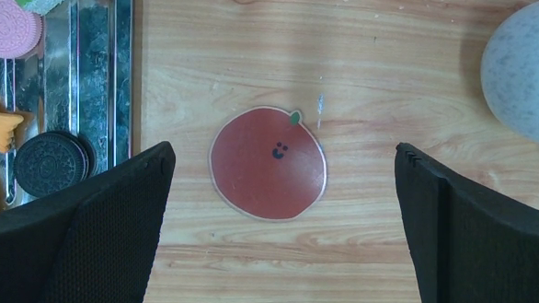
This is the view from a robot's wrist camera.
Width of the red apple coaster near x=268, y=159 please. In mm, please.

80

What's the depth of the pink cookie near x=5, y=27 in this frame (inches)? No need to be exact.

10

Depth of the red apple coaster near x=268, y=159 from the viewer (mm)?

290

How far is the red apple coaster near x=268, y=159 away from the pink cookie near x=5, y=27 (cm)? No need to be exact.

20

